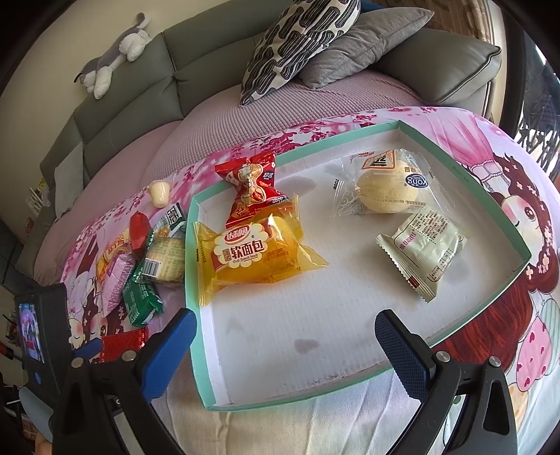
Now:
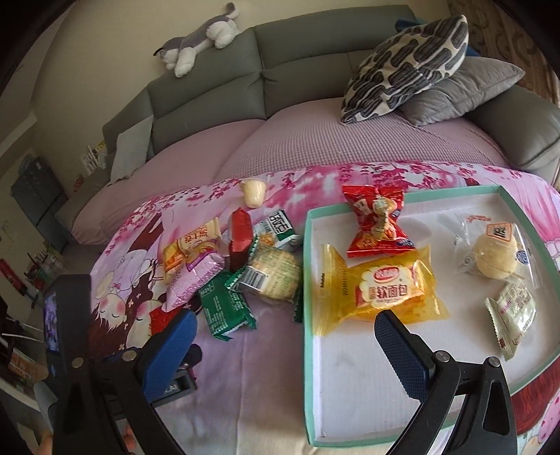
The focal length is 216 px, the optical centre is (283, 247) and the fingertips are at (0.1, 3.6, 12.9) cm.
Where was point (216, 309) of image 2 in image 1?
[132, 301]
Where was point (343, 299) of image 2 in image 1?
[210, 267]
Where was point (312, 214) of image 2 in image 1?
[196, 198]
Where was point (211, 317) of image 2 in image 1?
[129, 309]
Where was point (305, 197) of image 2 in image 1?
[201, 185]
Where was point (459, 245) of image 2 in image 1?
[339, 188]
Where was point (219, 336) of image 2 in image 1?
[137, 324]
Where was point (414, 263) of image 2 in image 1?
[268, 217]
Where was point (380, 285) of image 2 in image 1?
[233, 246]
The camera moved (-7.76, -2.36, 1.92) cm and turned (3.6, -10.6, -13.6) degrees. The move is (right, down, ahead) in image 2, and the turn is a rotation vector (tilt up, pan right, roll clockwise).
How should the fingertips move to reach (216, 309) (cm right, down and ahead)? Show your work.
In image 1: (132, 301)
Lens distortion: too large to triangulate
Depth ≈ 20.2 cm
Right of the camera ≈ -6.7 cm
Down from the camera ≈ 6.2 cm
From the fingertips = (right, down, depth) − fingertips = (-6.7, 6.2, 20.2) − (0.1, 3.6, 12.9) = (-6.8, 2.6, 7.3) cm
Would the fingertips close on that exact spot? no
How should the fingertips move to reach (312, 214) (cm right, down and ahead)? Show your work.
In image 1: (196, 198)
Lens distortion: too large to triangulate
Depth ≈ 24.4 cm
Right of the camera = (x − centre x) × depth ÷ focal length = (312 − 283) × 24.4 ÷ 216 = 3.3 cm
Down from the camera = (y − centre y) × depth ÷ focal length = (214 − 247) × 24.4 ÷ 216 = -3.7 cm
From the fingertips = (right, down, depth) − fingertips = (3.3, -3.7, 24.4) − (0.1, 3.6, 12.9) = (3.2, -7.3, 11.5) cm
Would the fingertips close on that exact spot? no
